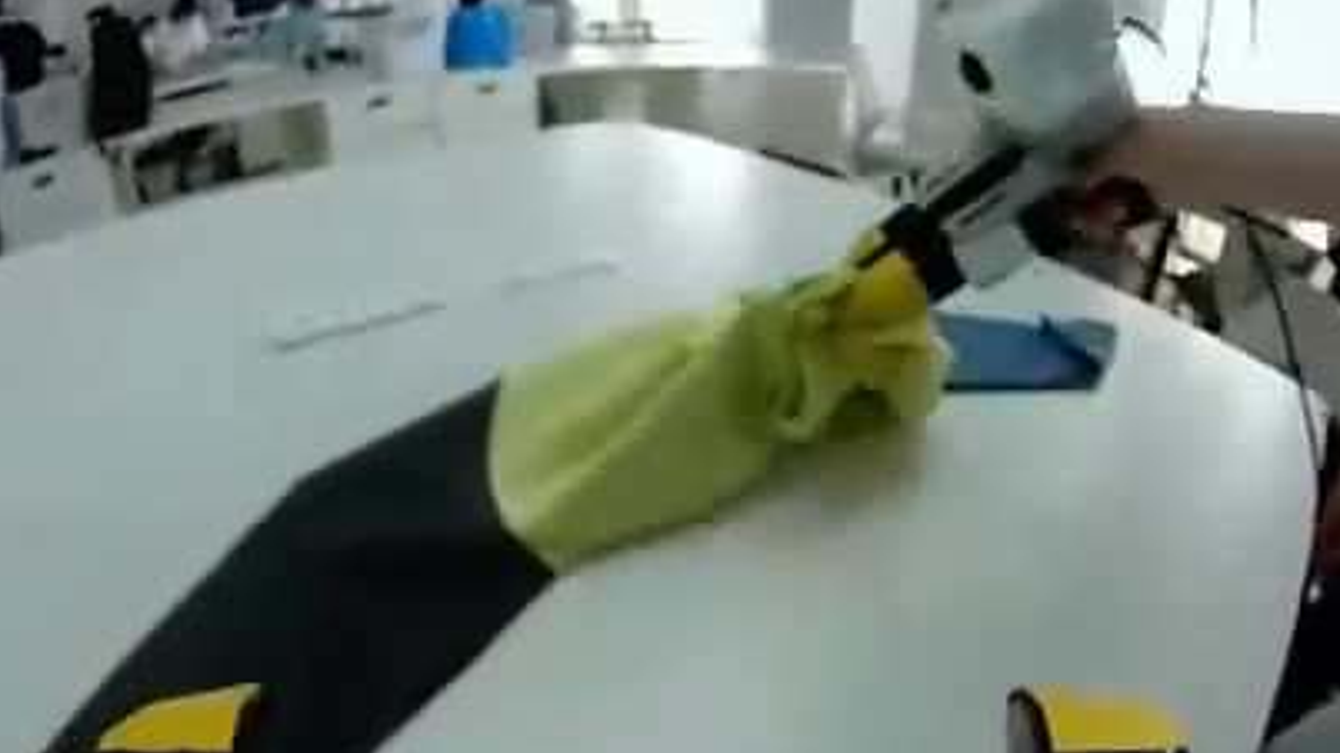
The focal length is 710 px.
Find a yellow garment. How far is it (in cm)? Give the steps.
Position in the image: (648, 424)
Edges: (490, 487), (927, 323)
Apparent size = sqrt((927 - 490)^2 + (487 - 323)^2) = 467 px
True size: about 22.7 cm
Depth = focal length * true size / apparent size = 710 * 22.7 / 467 = 34.5 cm
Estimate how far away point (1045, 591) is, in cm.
28.0
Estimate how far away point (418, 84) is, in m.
2.13
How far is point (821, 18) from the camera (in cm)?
364.7
